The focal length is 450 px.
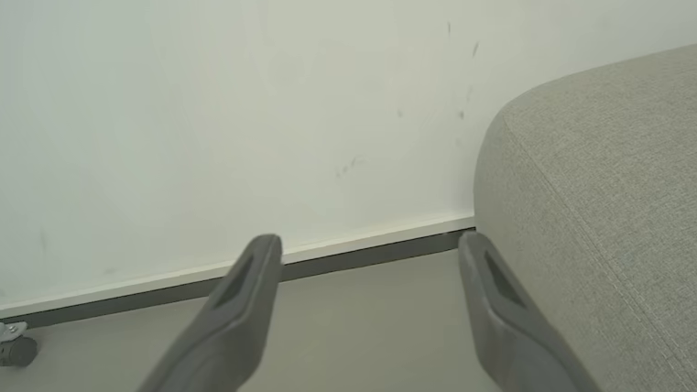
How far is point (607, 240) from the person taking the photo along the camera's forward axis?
0.287 meters

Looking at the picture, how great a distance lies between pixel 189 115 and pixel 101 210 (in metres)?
0.252

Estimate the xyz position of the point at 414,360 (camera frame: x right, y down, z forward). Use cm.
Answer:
(9.7, 24.0, 62.5)

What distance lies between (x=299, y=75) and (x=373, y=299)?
38.0 centimetres

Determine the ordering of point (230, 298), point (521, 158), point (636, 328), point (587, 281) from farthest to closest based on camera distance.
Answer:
1. point (521, 158)
2. point (587, 281)
3. point (636, 328)
4. point (230, 298)

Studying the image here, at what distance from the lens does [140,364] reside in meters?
0.765

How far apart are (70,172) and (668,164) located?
814mm

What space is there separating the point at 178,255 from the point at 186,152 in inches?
8.43

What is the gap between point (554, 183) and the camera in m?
0.360

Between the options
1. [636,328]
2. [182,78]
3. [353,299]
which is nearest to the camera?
[636,328]

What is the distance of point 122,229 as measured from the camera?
2.644 feet

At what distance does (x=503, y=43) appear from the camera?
61.6cm

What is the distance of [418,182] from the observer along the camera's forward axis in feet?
2.396

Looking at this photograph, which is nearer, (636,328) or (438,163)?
(636,328)

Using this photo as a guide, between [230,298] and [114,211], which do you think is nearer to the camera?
[230,298]

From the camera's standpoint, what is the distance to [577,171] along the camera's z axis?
0.348 meters

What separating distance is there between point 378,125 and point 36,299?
76.3cm

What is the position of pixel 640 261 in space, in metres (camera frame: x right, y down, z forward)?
(0.184, 0.040, 0.260)

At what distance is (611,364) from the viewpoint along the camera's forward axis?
0.824 ft

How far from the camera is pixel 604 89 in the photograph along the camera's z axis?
0.420 meters

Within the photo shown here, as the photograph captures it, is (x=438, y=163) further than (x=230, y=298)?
Yes

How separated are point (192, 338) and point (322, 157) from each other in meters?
0.644

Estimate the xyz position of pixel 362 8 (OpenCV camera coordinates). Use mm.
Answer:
(20, -247, 607)
